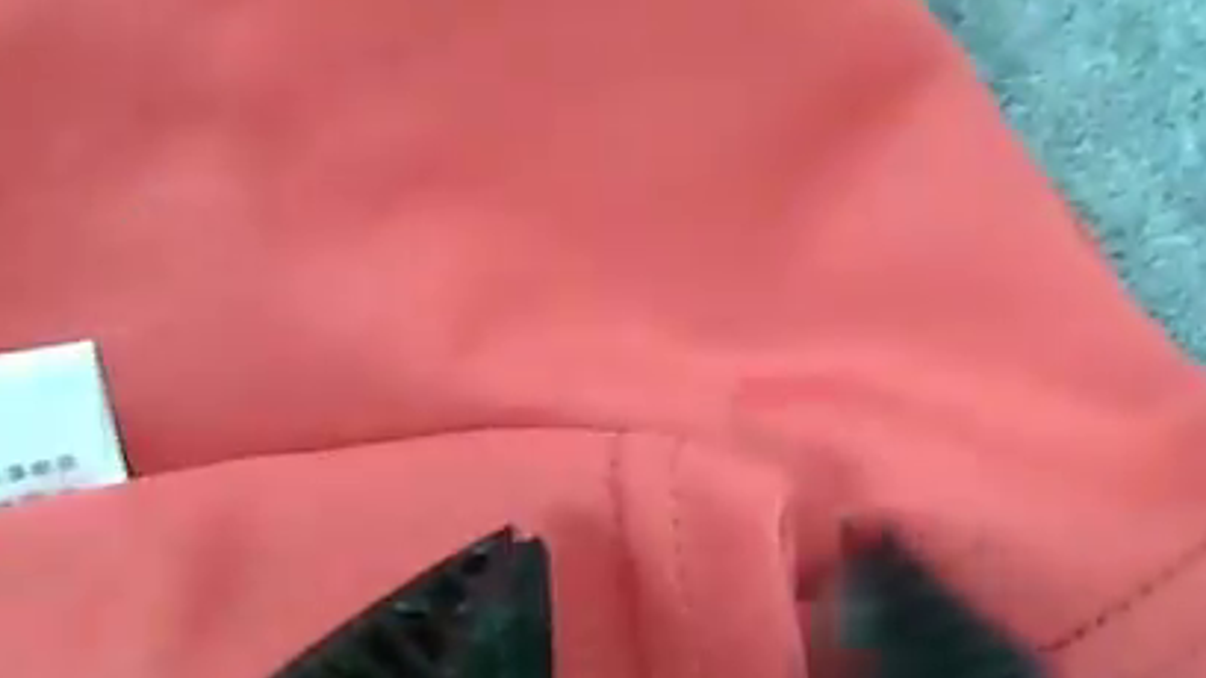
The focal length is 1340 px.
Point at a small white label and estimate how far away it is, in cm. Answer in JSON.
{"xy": [19, 420], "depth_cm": 14.9}
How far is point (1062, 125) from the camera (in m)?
0.15
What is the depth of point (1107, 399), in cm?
15.2
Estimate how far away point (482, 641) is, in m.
0.12
